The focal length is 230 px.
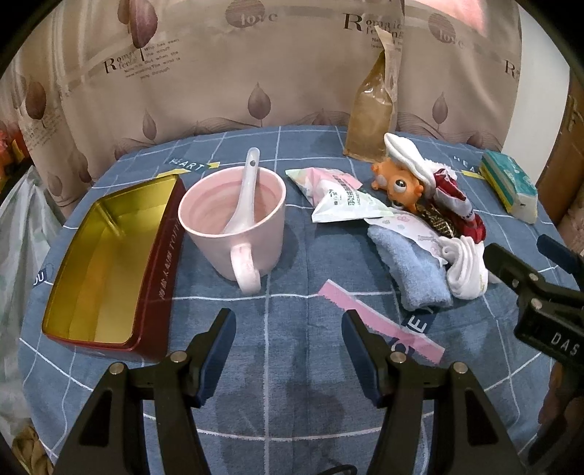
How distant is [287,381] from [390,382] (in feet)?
0.36

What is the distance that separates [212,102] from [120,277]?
40.8 cm

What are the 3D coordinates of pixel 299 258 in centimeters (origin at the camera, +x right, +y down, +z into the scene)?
(1.2, 0.7, 23.0)

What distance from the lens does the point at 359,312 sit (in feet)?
0.62

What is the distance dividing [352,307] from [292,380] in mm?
84

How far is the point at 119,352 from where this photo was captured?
0.461ft

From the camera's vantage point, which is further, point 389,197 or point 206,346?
point 389,197

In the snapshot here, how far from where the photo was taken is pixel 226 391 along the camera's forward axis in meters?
0.15

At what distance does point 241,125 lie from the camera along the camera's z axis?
17.87 inches

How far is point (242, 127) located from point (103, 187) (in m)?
0.36

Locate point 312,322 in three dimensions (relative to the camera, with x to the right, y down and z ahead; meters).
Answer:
(0.021, 0.061, 0.185)

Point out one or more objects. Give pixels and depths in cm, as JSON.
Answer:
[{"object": "folded blue towel", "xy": [412, 270], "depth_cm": 17.2}, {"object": "red scrunchie", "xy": [460, 212], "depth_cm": 18.4}, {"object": "red tin", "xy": [110, 263], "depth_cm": 24.0}, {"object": "pink mug", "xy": [234, 238], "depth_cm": 15.7}, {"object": "white spoon", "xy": [245, 197], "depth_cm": 21.3}, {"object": "white cloth", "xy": [467, 274], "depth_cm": 15.0}]

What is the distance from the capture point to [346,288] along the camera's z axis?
0.20m

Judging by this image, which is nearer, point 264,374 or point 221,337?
point 221,337

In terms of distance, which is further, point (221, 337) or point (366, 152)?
point (366, 152)

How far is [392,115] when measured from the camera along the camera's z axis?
27.2 centimetres

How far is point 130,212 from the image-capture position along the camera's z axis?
0.30 metres

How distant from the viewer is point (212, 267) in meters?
0.23
